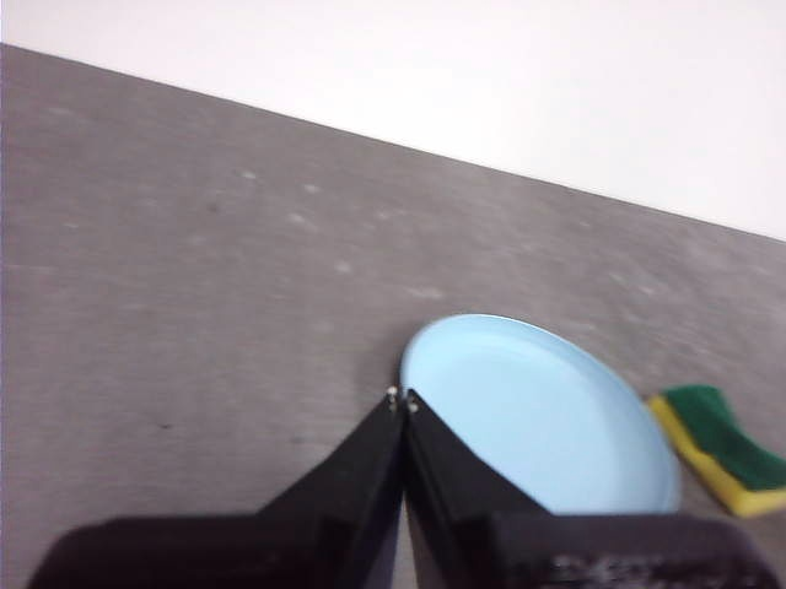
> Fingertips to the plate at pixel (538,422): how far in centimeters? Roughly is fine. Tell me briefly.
31 cm, roughly.
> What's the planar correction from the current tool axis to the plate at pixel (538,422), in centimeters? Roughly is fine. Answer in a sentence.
Move 10 cm right and 16 cm down.
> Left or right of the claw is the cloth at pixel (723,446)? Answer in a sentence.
It's right for the cloth.
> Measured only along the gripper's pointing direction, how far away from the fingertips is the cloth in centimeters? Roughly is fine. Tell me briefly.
26 cm along the approach axis.
